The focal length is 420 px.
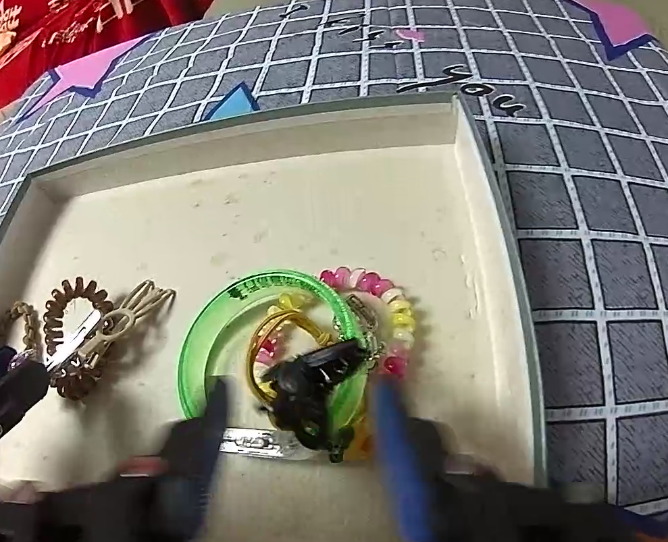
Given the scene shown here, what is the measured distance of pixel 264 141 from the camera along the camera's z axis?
0.220 meters

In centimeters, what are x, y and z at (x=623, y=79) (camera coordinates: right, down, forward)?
(22.7, -14.8, 23.8)

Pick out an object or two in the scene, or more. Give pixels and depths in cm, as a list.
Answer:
- cream tray (467, 175): 19.3 cm

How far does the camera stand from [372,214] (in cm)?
20.1

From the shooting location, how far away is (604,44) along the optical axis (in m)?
0.264

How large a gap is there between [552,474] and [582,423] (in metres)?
0.024

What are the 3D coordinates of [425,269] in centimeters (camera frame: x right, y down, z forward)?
(4.0, -0.1, 18.1)

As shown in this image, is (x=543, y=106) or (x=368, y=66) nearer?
(x=543, y=106)

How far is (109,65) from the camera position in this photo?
377 millimetres

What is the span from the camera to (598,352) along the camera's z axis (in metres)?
0.149

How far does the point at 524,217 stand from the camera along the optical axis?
18.8 centimetres

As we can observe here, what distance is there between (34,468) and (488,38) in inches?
16.44

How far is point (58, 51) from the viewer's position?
2.518ft

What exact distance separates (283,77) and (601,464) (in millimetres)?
302

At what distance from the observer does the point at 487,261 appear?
16.8 centimetres

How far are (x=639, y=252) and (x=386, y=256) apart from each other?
0.435ft

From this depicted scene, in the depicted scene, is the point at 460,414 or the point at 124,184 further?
the point at 124,184

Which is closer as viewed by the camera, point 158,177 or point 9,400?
point 9,400
